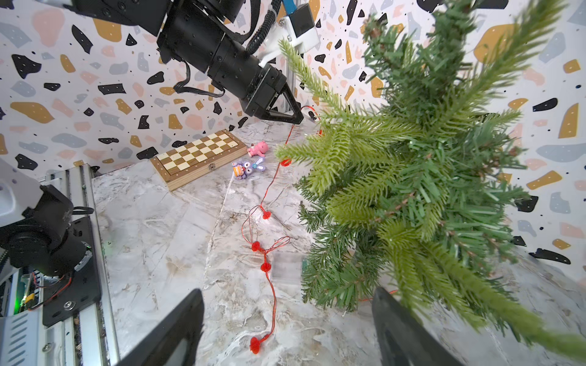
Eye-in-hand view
The gripper's remaining advance to be level with the tree at column 407, row 195 is 7 cm.
Measured against the claw, the tree at column 407, row 195 lies right.
